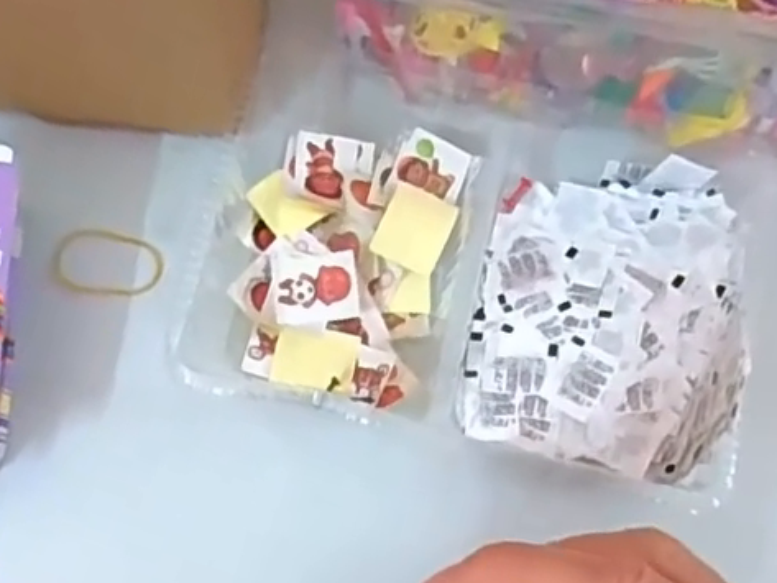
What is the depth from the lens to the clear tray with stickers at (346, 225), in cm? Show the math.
Opposite edges: (346, 71), (277, 397)
Actual size across the view ~ 15.3 cm
Apparent size = sqrt((346 - 277)**2 + (397 - 71)**2) = 333 px
Focal length ~ 930 px
Distance from the camera = focal length * actual size / apparent size = 930 * 15.3 / 333 = 42.7 cm
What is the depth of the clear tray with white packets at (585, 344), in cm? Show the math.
Opposite edges: (617, 159), (617, 474)
Actual size across the view ~ 13.6 cm
Apparent size = 474 - 159 = 315 px
Distance from the camera = focal length * actual size / apparent size = 930 * 13.6 / 315 = 40.2 cm
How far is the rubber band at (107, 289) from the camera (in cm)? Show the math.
Opposite edges: (52, 257), (163, 269)
Actual size across the view ~ 5.3 cm
Apparent size = sqrt((163 - 52)**2 + (269 - 257)**2) = 112 px
Distance from the camera = focal length * actual size / apparent size = 930 * 5.3 / 112 = 44.0 cm
